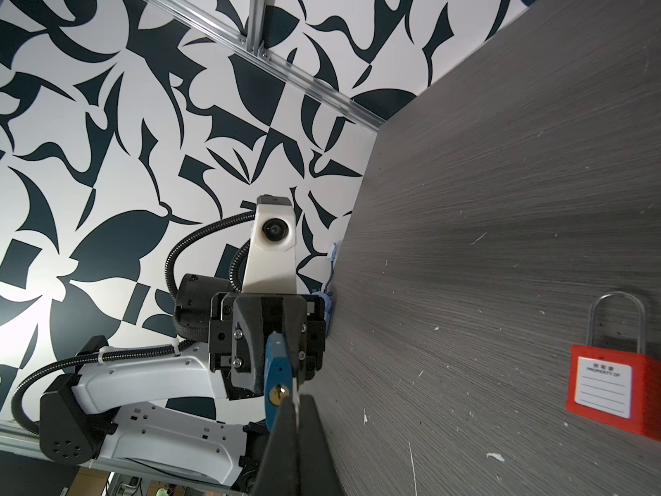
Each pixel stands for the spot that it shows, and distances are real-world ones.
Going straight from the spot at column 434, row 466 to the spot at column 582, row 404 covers 16.4 centimeters.
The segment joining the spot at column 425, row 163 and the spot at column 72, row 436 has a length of 65.7 centimeters.
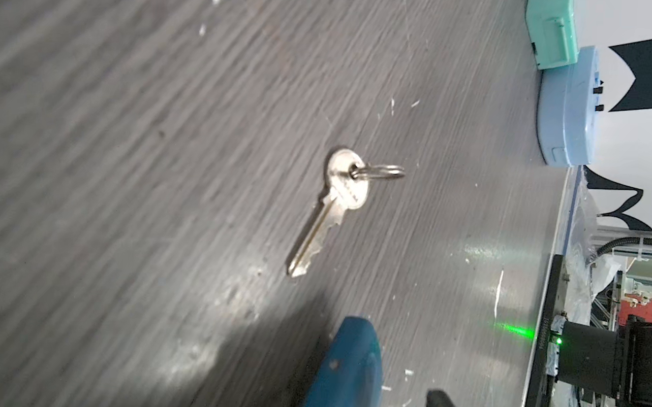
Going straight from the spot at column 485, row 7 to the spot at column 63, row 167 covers 21.6 centimeters.
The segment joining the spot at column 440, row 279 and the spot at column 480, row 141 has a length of 8.6 centimeters.
